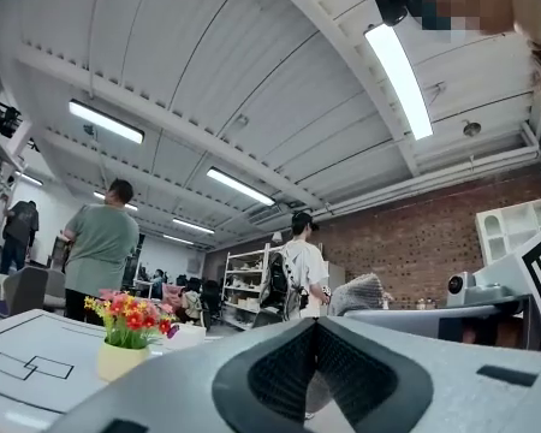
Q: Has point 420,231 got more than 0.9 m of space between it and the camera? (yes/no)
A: yes
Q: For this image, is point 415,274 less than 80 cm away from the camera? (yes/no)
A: no
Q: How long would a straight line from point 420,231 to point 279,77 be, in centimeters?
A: 273.6 cm
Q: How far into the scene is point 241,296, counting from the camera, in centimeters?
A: 444.2 cm
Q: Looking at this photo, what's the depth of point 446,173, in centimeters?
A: 173.5 cm
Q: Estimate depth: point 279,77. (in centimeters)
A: 164.4 cm
